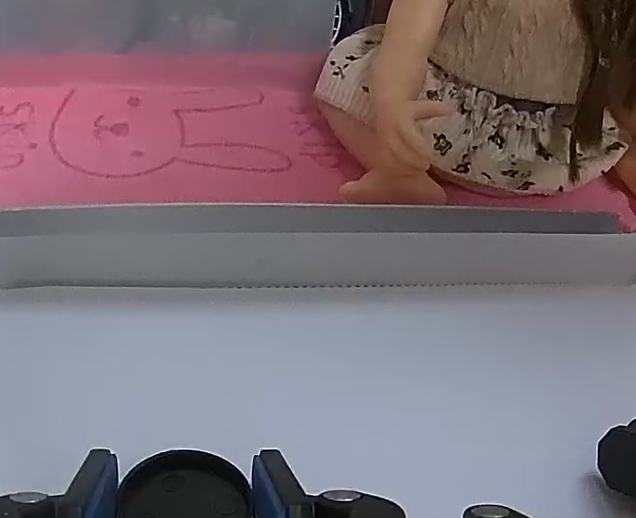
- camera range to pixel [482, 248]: 24.4 centimetres
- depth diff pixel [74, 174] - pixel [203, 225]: 5.8 centimetres
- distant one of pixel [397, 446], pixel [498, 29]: Pixel [498, 29]
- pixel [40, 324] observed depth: 19.7 centimetres
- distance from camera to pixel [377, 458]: 19.0 centimetres
